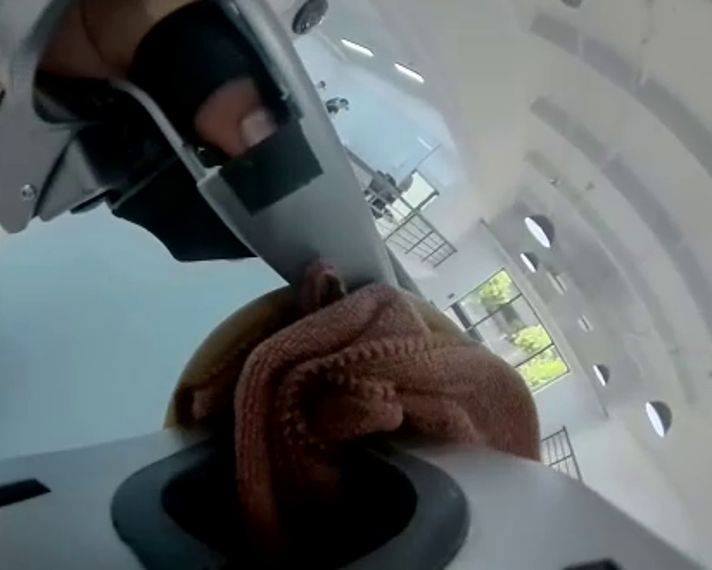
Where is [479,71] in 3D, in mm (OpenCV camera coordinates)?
(1590, -2468, 2606)

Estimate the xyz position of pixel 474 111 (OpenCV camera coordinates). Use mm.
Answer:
(1703, -2308, 3204)

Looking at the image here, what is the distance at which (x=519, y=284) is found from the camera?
20.883 feet

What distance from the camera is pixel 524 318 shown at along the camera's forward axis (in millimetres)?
6376

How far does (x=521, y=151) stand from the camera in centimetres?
425.1

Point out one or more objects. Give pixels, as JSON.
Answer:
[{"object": "reddish-brown cloth", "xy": [379, 380]}]

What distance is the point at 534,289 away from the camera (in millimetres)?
6132

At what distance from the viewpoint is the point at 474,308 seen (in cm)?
700.0

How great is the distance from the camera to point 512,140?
3.97m

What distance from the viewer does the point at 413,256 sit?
20.218 feet

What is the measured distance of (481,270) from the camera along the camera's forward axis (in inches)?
267.18
